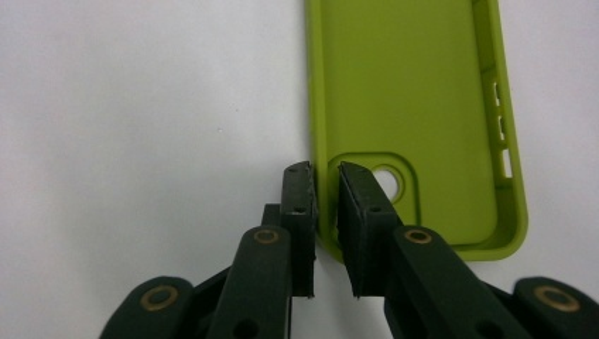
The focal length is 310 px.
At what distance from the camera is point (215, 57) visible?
0.116 metres

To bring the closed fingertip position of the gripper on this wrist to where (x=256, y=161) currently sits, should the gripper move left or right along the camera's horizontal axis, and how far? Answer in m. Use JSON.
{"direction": "left", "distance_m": 0.024}

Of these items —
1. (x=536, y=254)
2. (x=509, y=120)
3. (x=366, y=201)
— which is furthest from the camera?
(x=536, y=254)

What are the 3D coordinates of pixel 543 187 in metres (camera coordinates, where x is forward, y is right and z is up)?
(0.126, 0.101, -0.008)

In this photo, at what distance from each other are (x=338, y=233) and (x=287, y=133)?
4.4cm

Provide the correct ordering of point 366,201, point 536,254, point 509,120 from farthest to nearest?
point 536,254
point 509,120
point 366,201

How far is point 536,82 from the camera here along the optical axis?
13.2 cm

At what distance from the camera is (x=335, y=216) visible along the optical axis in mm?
92

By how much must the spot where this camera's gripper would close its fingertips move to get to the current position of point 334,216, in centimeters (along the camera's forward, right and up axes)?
(-2.0, 0.2, -0.8)

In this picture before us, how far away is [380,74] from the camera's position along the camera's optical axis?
0.109 m

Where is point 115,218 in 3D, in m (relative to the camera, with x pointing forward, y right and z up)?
(0.104, -0.063, -0.017)

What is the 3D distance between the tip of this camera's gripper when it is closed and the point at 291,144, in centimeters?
2.0

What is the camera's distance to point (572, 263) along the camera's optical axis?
0.123 m

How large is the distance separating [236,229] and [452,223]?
0.072m

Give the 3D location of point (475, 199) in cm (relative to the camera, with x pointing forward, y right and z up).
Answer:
(10.0, 5.8, -1.0)

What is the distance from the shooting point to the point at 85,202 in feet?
0.341

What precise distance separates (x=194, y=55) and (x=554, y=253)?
0.530ft

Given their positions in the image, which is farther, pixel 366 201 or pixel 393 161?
pixel 393 161

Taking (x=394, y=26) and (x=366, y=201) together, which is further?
(x=394, y=26)

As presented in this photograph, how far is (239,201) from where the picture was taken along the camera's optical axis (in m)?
0.110

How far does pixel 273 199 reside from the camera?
0.111 metres

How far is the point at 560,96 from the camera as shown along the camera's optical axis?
0.133m

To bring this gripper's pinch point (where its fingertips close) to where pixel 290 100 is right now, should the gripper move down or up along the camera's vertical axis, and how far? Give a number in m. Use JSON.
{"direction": "up", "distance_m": 0.032}

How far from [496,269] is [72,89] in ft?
0.560

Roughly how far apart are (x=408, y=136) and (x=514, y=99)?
0.210ft
